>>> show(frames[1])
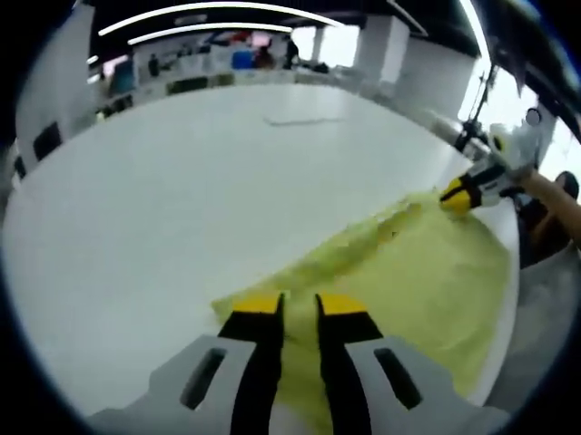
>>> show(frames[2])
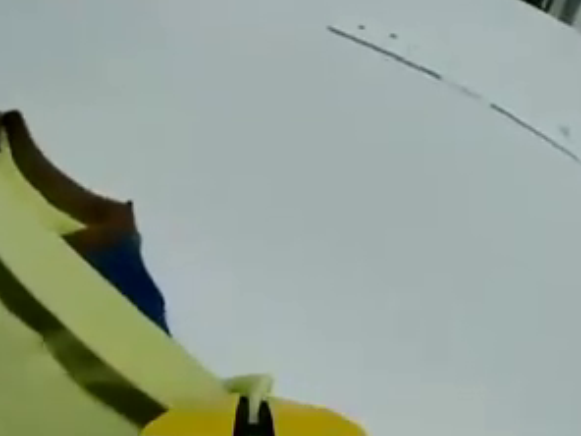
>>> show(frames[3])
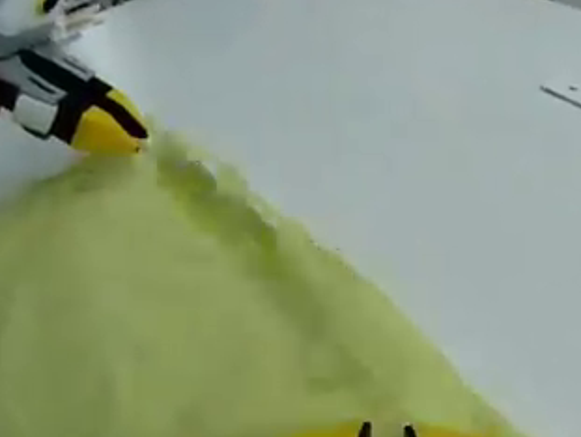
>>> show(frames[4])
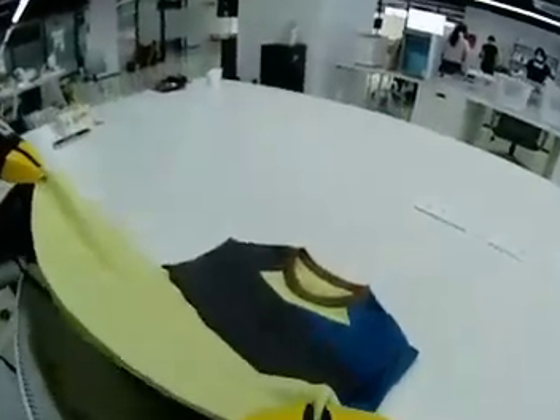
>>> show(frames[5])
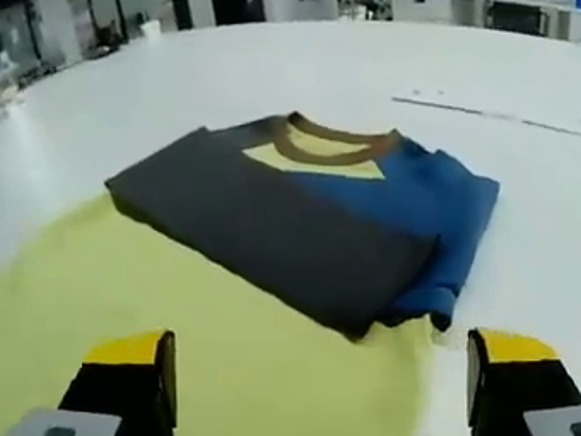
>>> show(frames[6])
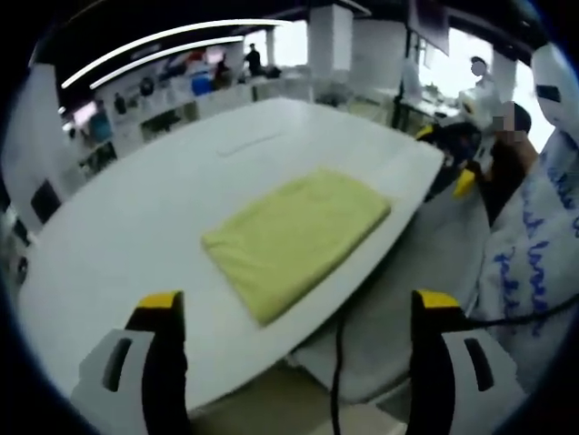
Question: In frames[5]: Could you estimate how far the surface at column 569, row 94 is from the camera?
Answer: 15.6 in

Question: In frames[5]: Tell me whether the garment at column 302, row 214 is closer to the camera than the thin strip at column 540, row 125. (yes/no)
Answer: Yes

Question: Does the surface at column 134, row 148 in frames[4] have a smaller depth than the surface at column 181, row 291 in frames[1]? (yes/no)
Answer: No

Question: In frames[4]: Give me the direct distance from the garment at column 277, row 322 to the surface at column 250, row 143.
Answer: 25.2 in

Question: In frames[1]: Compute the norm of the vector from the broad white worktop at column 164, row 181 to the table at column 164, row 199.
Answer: 1.6 in

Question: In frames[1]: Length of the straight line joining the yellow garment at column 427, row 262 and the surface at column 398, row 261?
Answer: 1.7 in

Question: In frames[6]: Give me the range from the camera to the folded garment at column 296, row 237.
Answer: 14.3 in

